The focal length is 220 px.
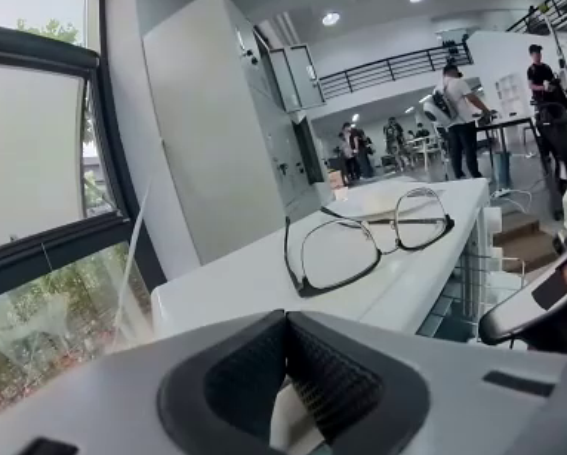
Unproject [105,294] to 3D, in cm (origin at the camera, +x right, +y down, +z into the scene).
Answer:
(-80.6, 32.5, 85.5)

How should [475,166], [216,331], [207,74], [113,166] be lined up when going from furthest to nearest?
[475,166] > [113,166] > [207,74] > [216,331]

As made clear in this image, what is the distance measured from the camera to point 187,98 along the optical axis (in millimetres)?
703

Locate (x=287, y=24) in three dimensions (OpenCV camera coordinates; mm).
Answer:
(131, -5073, 4291)

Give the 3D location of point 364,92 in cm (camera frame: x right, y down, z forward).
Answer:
(225.5, -363.7, 524.3)

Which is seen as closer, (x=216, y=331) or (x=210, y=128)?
(x=216, y=331)

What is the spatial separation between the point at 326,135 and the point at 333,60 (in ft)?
6.995

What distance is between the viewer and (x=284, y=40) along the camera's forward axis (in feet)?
15.866

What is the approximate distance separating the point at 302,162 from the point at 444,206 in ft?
3.700

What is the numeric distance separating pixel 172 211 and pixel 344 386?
3.055 ft

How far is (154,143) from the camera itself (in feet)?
2.595

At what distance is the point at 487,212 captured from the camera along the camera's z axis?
0.762 ft

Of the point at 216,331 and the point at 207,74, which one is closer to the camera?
the point at 216,331

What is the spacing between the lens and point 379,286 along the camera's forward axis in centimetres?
13.5

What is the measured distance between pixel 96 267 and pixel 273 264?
101.8 centimetres

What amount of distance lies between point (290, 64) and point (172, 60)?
720mm

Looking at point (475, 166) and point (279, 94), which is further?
point (475, 166)

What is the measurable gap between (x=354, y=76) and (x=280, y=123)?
5974 millimetres

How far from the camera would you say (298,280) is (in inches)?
6.59

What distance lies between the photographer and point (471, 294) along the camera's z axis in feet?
0.862

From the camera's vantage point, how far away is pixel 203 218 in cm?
83.4

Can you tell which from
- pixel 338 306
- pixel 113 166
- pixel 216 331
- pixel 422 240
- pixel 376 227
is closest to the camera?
pixel 216 331

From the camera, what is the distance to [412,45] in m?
4.278
